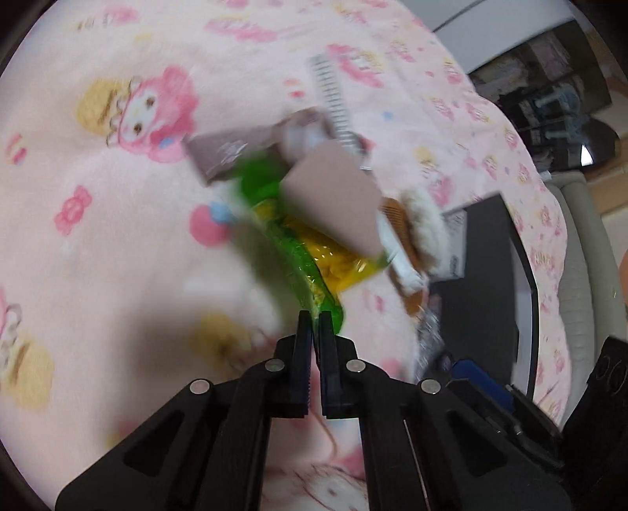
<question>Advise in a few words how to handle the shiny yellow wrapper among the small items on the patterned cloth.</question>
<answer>Pinch it gently without crushing it.</answer>
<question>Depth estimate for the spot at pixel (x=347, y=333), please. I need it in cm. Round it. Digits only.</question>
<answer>16</answer>
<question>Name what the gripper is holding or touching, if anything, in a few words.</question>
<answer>a shiny green packet</answer>
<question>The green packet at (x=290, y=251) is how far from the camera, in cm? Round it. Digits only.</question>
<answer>12</answer>
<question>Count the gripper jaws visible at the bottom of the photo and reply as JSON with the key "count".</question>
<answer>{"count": 2}</answer>
